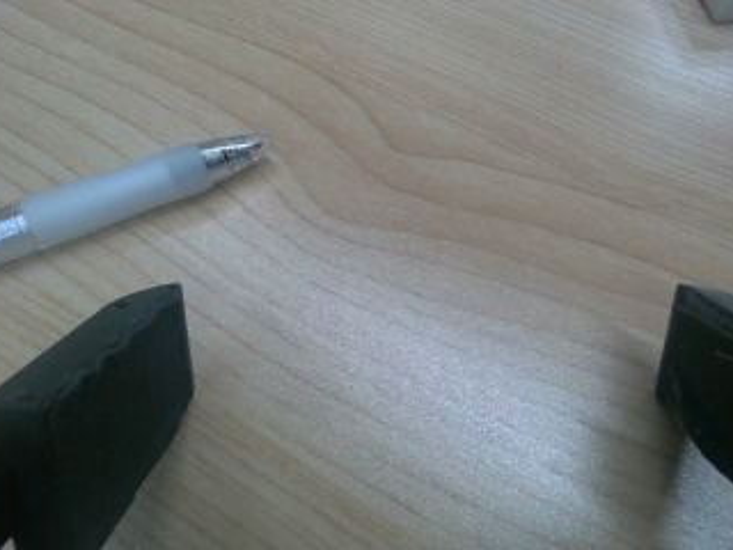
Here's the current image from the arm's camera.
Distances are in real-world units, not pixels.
Point 681,85 and point 122,276 sit about 5.9 inches from each other.
Relative to the camera, point 85,470 sits at a depth of 2.4 inches.
Along the camera's viewing axis, point 711,512 is 3.4 inches out.
The estimated depth of point 656,468 from the camera is 3.5 inches.
